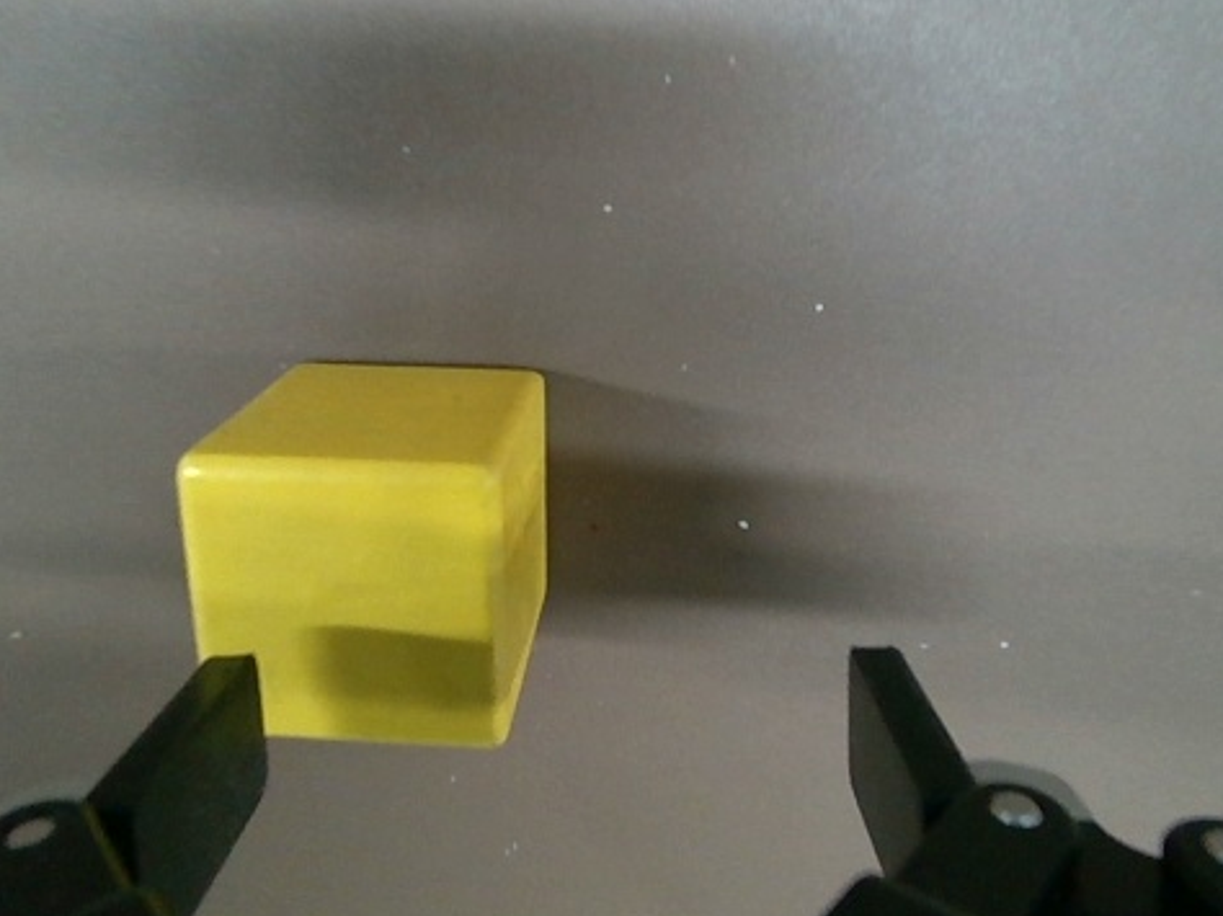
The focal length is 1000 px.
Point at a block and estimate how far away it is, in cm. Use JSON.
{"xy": [362, 509], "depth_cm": 15.4}
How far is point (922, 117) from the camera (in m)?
0.177
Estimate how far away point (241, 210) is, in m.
0.190
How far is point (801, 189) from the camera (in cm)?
18.1
